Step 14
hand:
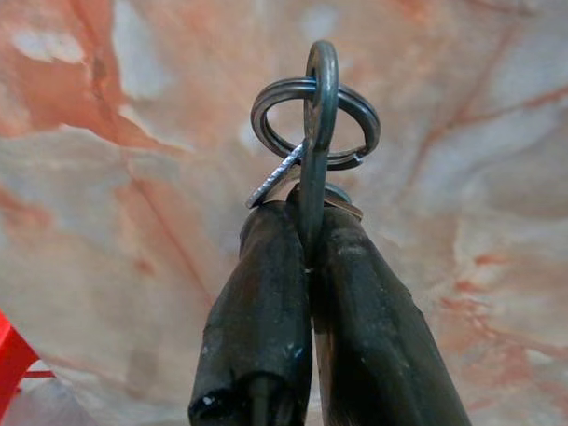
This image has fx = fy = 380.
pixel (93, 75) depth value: 6.0 in.
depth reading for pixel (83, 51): 5.8 in.
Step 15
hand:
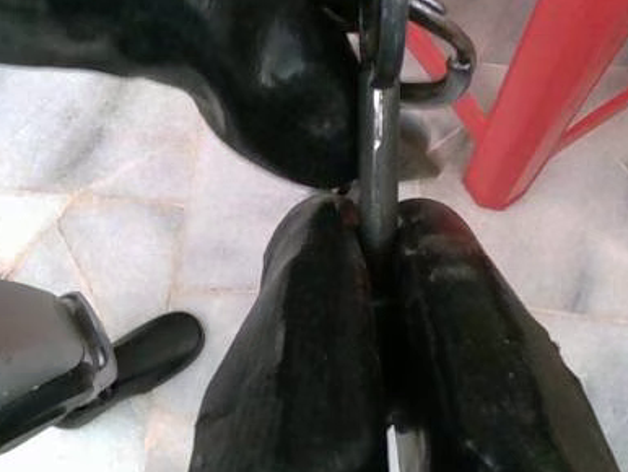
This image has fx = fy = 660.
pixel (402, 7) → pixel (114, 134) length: 34.2 in.
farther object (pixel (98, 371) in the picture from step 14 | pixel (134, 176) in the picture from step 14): Pixel (98, 371) in the picture from step 14.
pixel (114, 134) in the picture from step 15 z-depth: 34.9 in.
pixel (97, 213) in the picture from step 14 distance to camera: 7.8 in.
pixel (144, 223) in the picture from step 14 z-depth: 8.0 in.
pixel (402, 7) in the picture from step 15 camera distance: 2.8 in.
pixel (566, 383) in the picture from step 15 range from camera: 2.6 in.
